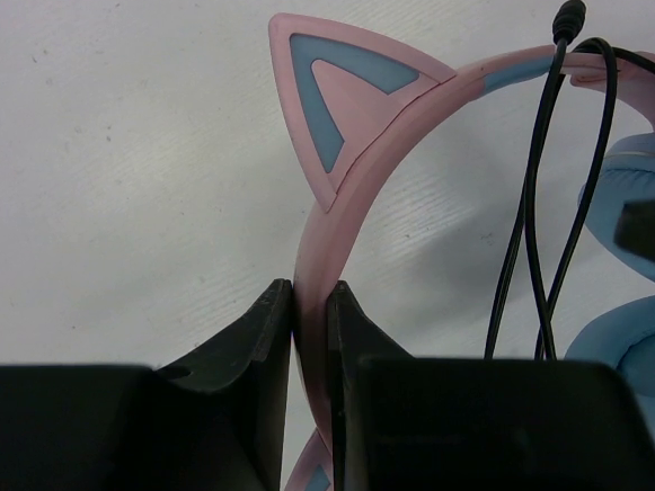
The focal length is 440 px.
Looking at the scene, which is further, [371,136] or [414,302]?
[414,302]

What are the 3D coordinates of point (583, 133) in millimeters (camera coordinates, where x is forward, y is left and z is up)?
(283, -166, 73)

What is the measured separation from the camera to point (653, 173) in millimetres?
149

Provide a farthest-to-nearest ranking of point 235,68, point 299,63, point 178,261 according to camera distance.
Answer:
point 178,261
point 235,68
point 299,63

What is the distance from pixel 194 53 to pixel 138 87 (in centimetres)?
3.9

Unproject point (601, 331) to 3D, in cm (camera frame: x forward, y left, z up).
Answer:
(19.0, -11.9, -3.7)

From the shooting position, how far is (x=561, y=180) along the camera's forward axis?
0.289m

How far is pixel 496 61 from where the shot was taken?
12.2cm

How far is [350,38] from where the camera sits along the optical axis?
0.113m

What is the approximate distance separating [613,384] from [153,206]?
27.4 centimetres

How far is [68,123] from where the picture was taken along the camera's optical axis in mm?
259

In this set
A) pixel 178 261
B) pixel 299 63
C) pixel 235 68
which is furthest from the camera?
pixel 178 261

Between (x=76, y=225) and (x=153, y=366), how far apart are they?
10.5cm

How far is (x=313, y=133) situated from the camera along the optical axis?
0.117 m

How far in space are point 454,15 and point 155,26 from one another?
17.7cm

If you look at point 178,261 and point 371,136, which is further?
point 178,261

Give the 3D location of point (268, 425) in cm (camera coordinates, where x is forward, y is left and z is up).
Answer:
(9.0, 1.2, -3.7)

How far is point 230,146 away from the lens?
0.269m

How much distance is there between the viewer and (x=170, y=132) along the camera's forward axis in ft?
0.867

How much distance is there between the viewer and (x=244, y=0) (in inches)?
9.91

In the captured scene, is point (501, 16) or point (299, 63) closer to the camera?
point (299, 63)

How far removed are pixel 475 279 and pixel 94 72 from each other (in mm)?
271
